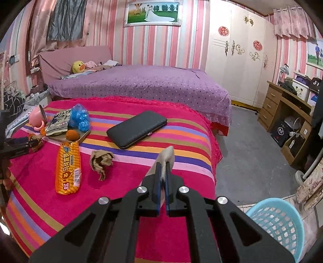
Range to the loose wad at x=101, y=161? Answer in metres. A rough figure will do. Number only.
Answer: 0.19
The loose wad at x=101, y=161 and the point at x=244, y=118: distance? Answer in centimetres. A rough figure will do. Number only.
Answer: 210
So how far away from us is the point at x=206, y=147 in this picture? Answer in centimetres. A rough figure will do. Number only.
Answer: 30
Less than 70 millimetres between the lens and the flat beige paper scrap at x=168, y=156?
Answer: no
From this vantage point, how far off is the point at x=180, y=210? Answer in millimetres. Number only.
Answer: 65
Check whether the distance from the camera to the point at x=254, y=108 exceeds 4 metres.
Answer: no
